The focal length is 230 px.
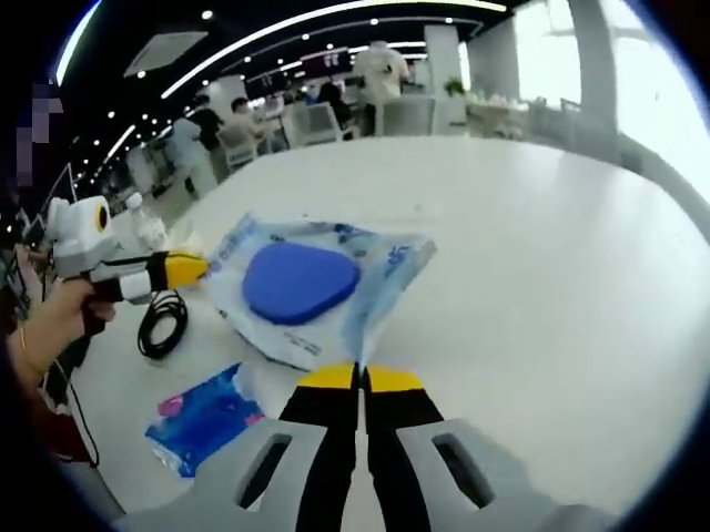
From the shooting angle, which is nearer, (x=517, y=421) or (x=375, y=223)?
(x=517, y=421)

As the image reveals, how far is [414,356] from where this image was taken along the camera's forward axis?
189 millimetres

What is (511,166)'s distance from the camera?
18.96 inches

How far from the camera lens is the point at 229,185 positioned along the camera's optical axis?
0.701 metres

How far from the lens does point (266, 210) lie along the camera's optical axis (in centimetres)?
46.5

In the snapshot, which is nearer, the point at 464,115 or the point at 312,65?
the point at 312,65

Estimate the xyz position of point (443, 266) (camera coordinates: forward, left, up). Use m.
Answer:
(0.264, -0.098, -0.006)

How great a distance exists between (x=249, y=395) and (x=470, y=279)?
0.807 ft

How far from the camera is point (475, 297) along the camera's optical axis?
223 millimetres

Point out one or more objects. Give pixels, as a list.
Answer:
- cable (163, 321)

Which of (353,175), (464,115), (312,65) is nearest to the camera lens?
(353,175)

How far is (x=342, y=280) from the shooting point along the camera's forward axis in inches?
6.42

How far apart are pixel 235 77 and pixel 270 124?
2362 mm

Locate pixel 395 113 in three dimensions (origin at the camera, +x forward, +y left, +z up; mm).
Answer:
(1233, -220, 913)

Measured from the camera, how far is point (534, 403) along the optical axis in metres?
0.127

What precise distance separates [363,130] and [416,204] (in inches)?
88.43

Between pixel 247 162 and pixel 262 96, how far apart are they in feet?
3.504

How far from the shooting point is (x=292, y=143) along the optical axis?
126.02 inches
